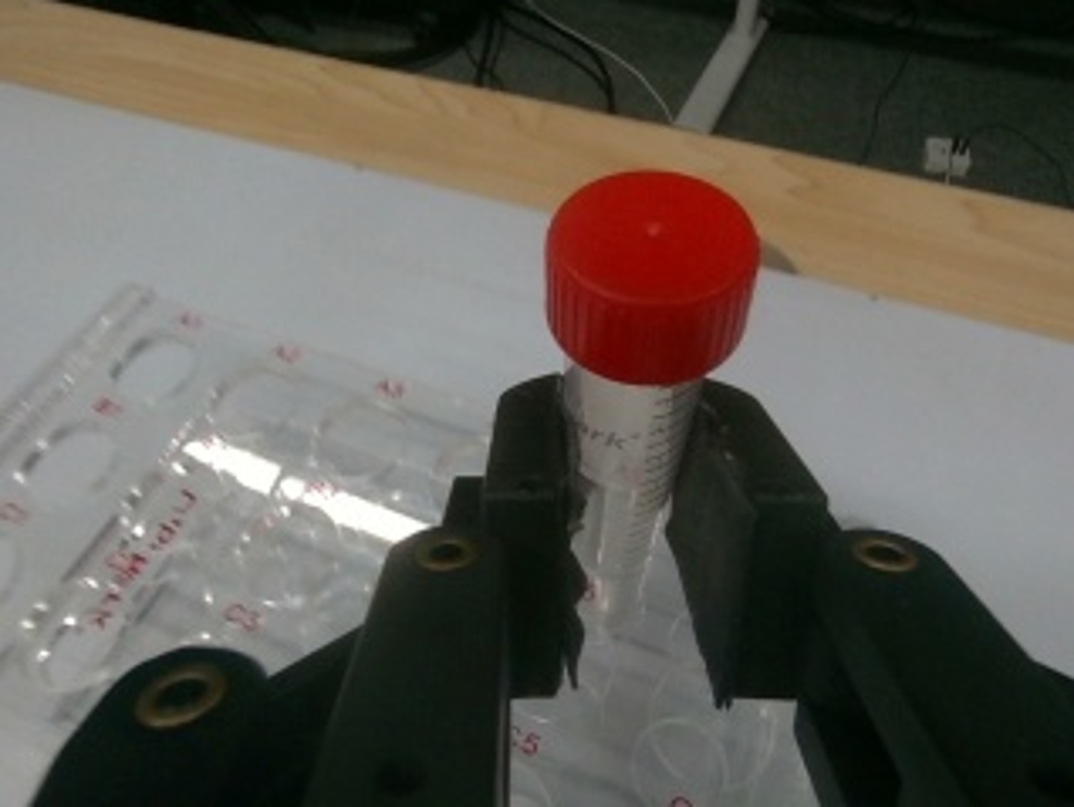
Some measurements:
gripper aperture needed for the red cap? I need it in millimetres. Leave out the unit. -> 17
